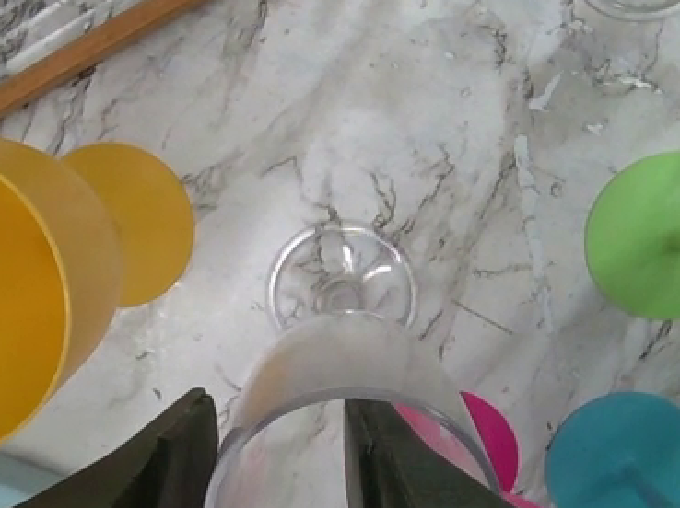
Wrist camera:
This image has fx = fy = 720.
### how far away is the spot at (481,153) from the camera in this shot
(Unit: centimeters) Leave out the unit.
32

### What's the camera's distance to the spot at (282,81)? (Unit: centimeters) Leave out the unit.
32

### Between the spot at (244,376) and the spot at (203,483), what's closest to the camera?
spot at (203,483)

